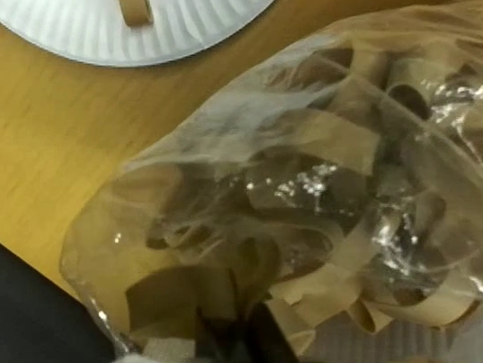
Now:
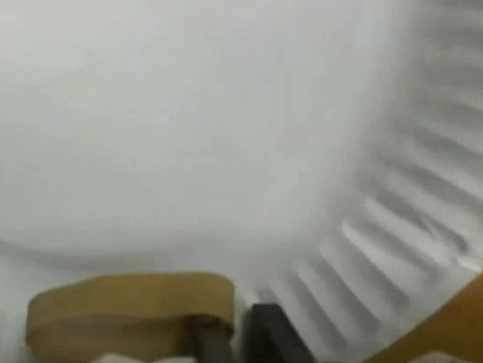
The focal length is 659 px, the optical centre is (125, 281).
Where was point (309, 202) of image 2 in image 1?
out of view
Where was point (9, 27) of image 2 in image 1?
out of view
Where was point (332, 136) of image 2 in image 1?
out of view
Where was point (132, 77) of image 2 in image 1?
out of view
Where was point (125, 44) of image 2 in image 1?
out of view
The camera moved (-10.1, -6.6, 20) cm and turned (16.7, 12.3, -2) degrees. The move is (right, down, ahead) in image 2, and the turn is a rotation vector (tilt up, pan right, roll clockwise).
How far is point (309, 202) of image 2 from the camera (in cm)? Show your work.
Match in image 1: out of view, so can't triangulate
Estimated depth: about 16.8 cm
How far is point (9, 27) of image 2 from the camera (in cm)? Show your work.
Match in image 1: out of view, so can't triangulate
Estimated depth: about 16.4 cm
